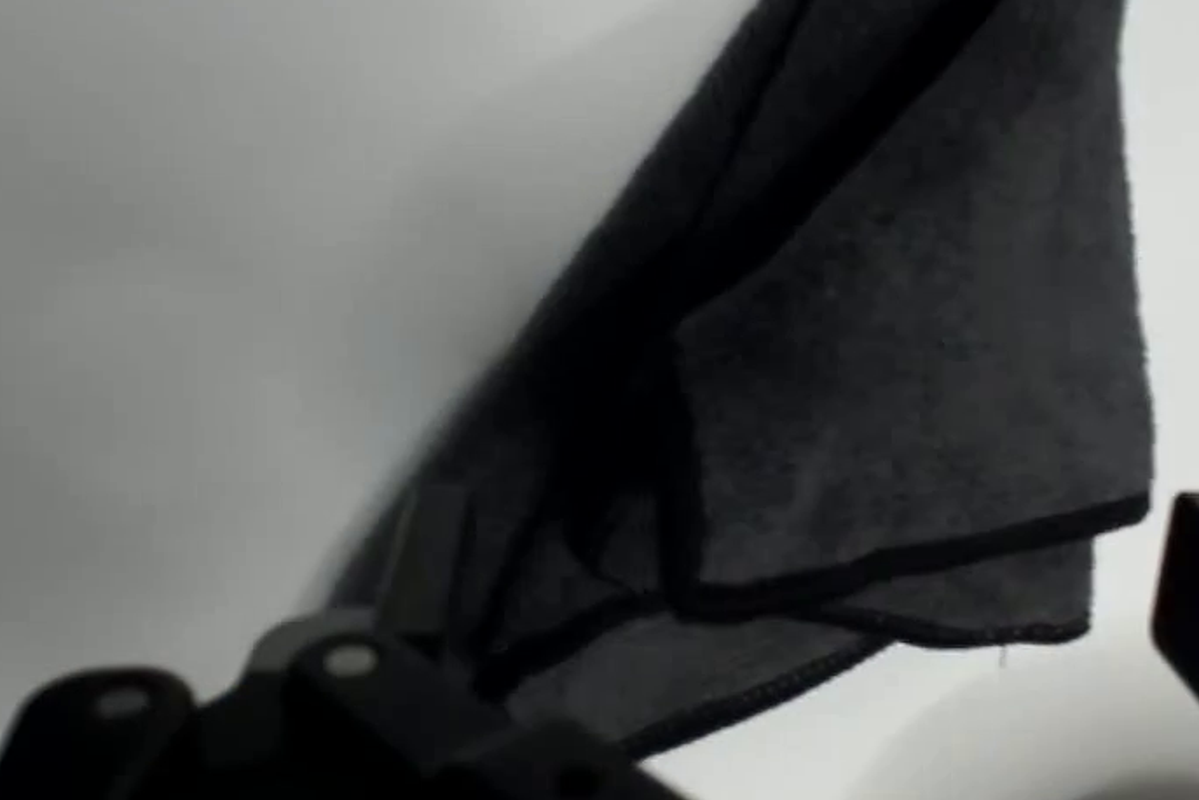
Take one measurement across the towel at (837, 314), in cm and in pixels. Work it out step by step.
Physical span ≈ 11.8 cm
Edge pixels: (636, 172), (1132, 523)
Apparent span = sqrt((1132 - 636)^2 + (523 - 172)^2) = 608 px
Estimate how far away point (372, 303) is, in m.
0.241
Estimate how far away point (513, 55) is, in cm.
24.2
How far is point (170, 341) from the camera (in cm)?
23.3
